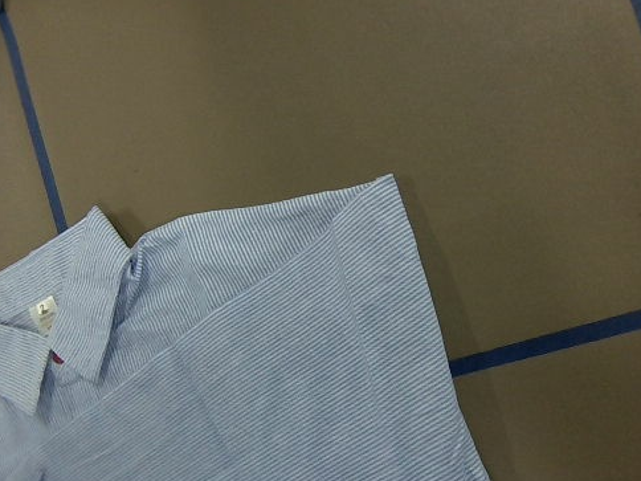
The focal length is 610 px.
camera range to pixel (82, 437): 44 cm
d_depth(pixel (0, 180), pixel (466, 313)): 13 cm
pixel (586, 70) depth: 33 cm
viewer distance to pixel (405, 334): 35 cm
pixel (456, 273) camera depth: 35 cm
